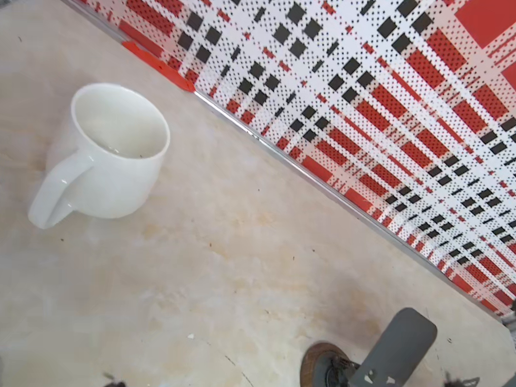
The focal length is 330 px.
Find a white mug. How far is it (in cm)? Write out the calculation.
Position in the image: (102, 183)
Edge pixels: (85, 214), (129, 90)
Span in the image = √((129 - 85)² + (214 - 90)²) = 132 px
Actual span ≈ 11.3 cm
Depth = focal length × actual span / span in the image = 330 × 11.3 / 132 = 28.3 cm
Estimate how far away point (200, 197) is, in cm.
41.2
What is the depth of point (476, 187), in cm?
63.6
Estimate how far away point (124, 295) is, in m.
0.300
